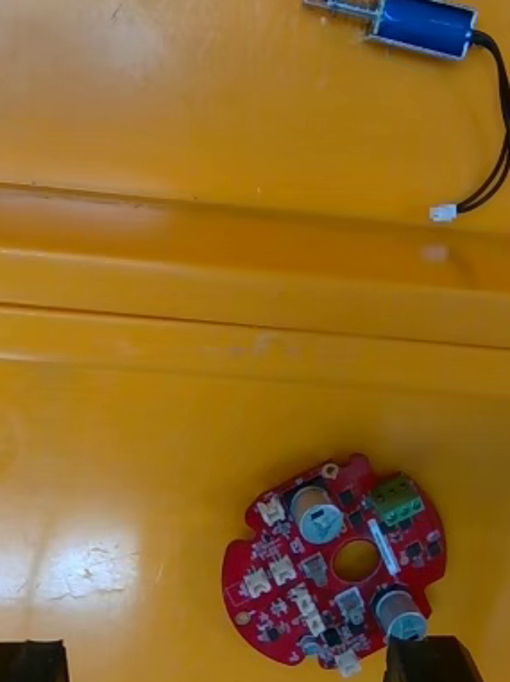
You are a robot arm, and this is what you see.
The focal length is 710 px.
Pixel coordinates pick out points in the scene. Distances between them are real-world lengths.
Input: Determine the distance from the spot at pixel (154, 196) to the spot at pixel (24, 45). Tell me briefly.
Output: Estimated: 6.2cm.
Input: Which is closer to where the photo was taken from, the spot at pixel (154, 196) or the spot at pixel (219, 618)? Tell me briefly.
Output: It's the spot at pixel (154, 196).
Input: Check whether the distance from the camera to the spot at pixel (278, 489) is below 50cm.
Output: yes
Input: What's the length of the vector from the spot at pixel (110, 323) to the spot at pixel (219, 618)? Tell me briefly.
Output: 16.7cm or so.
Input: How far off is the spot at pixel (110, 323) from whoever took this picture? Tell me briefly.
Output: It's about 18.4cm away.
Input: Estimate depth: the spot at pixel (161, 228). Tell me briefly.
Output: The camera is 20.9cm from the spot at pixel (161, 228).
